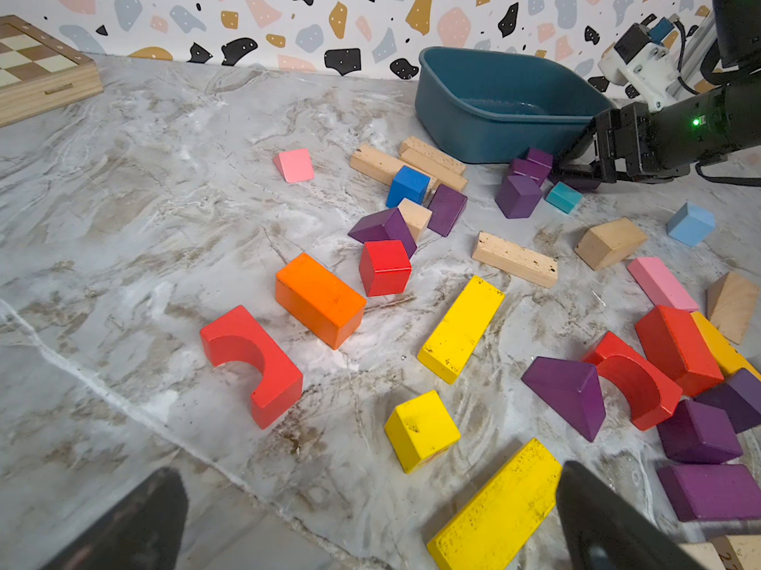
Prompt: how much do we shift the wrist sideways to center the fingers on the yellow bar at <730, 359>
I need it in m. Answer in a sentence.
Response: To line the gripper up with the yellow bar at <730, 359>, it needs to move 0.289 m to the right.

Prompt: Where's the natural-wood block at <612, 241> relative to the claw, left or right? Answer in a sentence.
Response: From the hand's current position, the natural-wood block at <612, 241> is to the right.

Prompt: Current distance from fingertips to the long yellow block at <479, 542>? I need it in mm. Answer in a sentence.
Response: Measured at the fingertips, my distance to the long yellow block at <479, 542> is 126 mm.

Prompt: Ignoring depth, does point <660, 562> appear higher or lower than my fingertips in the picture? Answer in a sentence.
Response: Point <660, 562> is lower in the picture.

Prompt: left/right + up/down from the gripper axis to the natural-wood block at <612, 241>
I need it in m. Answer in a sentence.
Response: The alignment correction needed for the natural-wood block at <612, 241> in gripper coordinates is 0.223 m to the right and 0.046 m down.

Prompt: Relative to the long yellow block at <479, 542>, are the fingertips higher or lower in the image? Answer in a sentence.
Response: In the image, the fingertips appear higher than the long yellow block at <479, 542>.

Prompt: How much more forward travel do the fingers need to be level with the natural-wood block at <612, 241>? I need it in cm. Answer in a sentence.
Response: The forward distance from the fingertips along the tool axis to the natural-wood block at <612, 241> is 25.6 cm.

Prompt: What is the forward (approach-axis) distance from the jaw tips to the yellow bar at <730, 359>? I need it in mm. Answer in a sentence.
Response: Looking down the gripper's axis, the fingertips are behind the yellow bar at <730, 359> by 175 mm.

